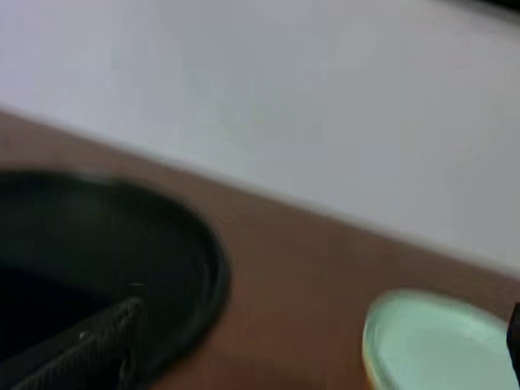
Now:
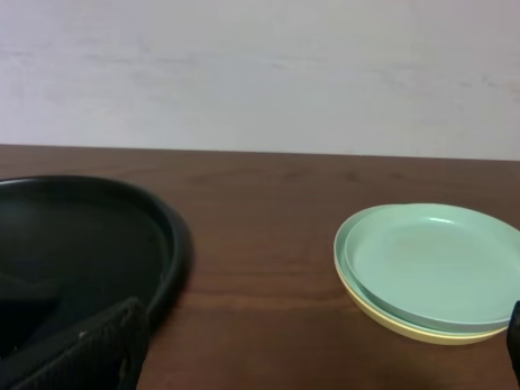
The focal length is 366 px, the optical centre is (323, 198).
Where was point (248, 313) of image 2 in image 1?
[269, 371]
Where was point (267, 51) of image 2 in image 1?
[346, 126]
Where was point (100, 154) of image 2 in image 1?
[169, 172]
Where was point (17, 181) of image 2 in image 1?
[98, 179]
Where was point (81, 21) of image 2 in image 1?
[197, 61]
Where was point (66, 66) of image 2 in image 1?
[171, 93]
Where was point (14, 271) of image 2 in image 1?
[73, 262]
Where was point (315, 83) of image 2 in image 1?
[379, 165]
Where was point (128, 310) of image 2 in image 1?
on the gripper
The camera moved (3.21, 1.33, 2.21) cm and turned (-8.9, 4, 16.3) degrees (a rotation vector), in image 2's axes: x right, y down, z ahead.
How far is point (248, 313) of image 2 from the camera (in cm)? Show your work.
Same point in image 1: (269, 371)
Lens distortion: small
Corrected for the turn = (269, 371) rotated by (8.9, -4, -16.3) degrees = (288, 318)
Shift in x = 288 - 248 = 40 px
Pixels from centre = 288 - 323 = -35 px
Depth = (focal length · move right - pixels from centre · move ahead) / shift = (366 · 3.21 - (-35) · 2.21) / 40 = (1174.86 - (-77.35)) / 40 = 1252.21 / 40 = 31.3 cm
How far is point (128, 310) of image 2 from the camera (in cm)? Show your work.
Same point in image 1: it moves with the camera, so can't triangulate
Depth by eye ≈ 8.8 cm
